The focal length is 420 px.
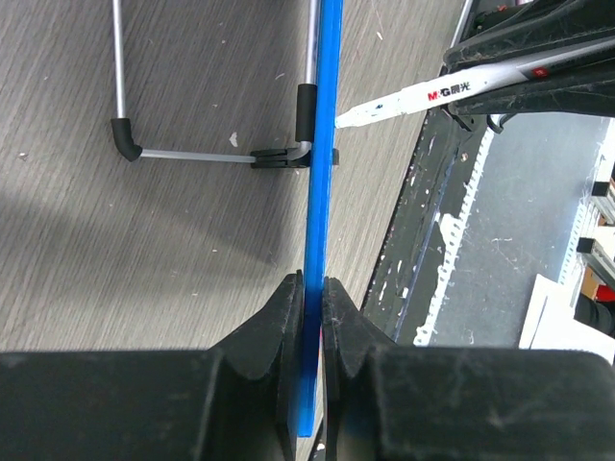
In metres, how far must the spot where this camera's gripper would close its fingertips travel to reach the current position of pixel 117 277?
0.171

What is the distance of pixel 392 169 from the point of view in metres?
0.421

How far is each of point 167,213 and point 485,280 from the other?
1.449ft

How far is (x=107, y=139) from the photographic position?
0.255 metres

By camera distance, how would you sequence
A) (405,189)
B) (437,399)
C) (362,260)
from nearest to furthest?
1. (437,399)
2. (362,260)
3. (405,189)

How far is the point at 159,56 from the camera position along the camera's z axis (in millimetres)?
268

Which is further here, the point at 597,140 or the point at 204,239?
the point at 597,140

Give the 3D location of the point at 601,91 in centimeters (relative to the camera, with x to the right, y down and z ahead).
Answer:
(9.0, -4.3, 12.5)

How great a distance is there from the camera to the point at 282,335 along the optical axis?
0.089 metres

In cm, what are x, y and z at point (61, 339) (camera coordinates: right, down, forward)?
(-14.9, 6.6, 25.2)

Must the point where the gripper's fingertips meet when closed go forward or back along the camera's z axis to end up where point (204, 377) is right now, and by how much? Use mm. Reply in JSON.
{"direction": "back", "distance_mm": 116}

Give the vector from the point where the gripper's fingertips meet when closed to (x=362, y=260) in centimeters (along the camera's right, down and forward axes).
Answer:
(5.4, 1.1, 25.9)

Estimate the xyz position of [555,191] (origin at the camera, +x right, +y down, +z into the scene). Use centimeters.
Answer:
(40.9, -6.4, 67.1)

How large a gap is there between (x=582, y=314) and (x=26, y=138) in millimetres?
984

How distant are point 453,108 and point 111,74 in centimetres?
20.3

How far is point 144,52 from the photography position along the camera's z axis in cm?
26.2

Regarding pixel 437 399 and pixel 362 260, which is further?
pixel 362 260

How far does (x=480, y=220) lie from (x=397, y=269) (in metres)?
0.167

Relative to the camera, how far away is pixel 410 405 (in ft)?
0.102

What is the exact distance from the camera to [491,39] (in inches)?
5.57

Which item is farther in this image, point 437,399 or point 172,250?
point 172,250

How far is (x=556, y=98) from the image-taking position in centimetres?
13.4

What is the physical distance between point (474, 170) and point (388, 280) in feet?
0.629

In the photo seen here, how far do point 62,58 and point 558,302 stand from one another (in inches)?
30.57

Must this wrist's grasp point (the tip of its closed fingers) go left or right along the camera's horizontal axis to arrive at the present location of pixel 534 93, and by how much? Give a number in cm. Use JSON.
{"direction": "right", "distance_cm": 7.6}

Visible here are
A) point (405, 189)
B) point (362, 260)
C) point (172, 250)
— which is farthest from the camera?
point (405, 189)

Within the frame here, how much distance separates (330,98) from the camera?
12.1 cm
